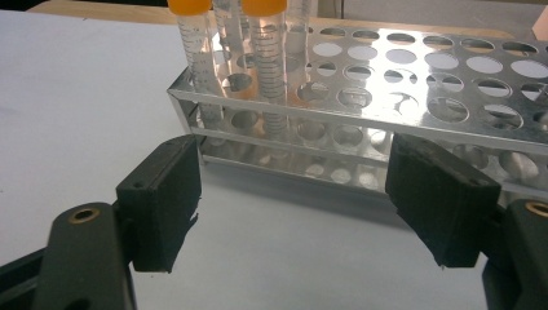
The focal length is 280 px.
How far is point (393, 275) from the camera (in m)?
0.16
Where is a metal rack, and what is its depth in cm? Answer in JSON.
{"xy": [450, 88], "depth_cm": 15.5}
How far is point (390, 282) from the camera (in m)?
0.16
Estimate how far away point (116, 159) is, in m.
0.24
